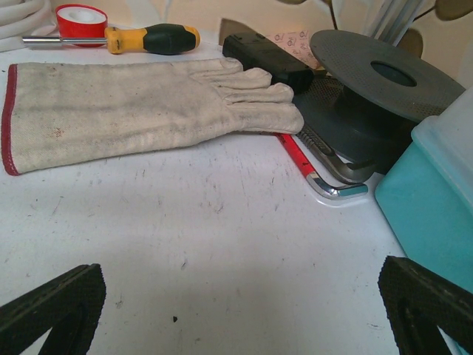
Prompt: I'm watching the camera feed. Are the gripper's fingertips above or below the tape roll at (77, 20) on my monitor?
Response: Below.

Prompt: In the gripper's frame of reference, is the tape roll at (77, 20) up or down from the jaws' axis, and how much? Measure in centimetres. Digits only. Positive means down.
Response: -8.5

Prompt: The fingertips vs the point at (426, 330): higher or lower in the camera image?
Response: Higher.

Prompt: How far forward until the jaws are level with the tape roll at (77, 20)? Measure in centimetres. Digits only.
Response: 26.8

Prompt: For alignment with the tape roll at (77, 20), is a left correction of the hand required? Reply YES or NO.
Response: YES.

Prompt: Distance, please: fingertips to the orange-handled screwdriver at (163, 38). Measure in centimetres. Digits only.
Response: 30.6

